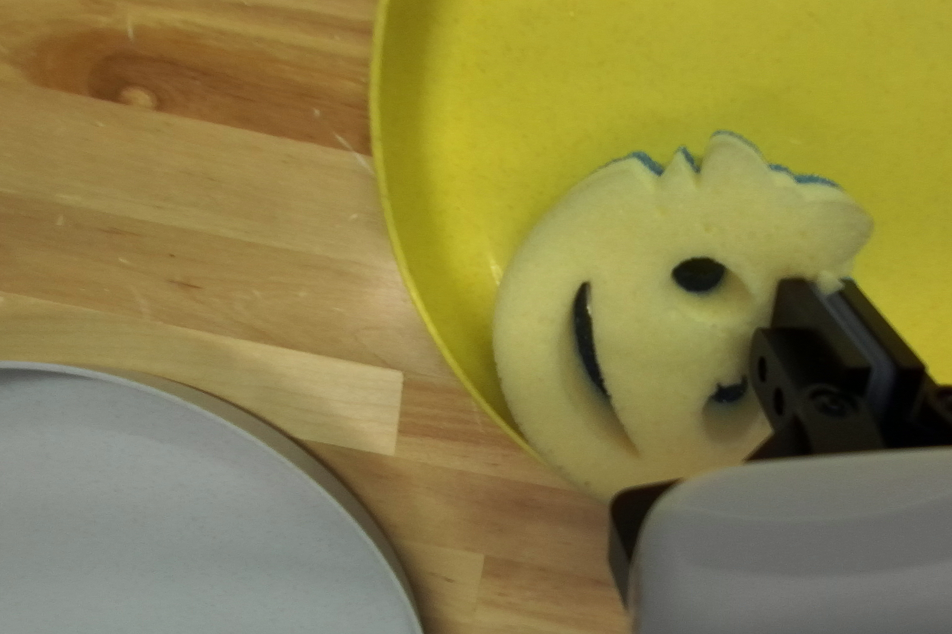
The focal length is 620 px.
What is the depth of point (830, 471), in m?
0.08
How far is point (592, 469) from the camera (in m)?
0.18
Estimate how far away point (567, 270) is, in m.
0.16
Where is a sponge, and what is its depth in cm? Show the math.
Pixel: (623, 235)
Edge pixels: (570, 477), (748, 141)
Size in the image = sqrt((748 - 570)^2 + (477 - 141)^2) = 380 px
True size: about 10.2 cm
Depth = focal length * true size / size in the image = 620 * 10.2 / 380 = 16.6 cm
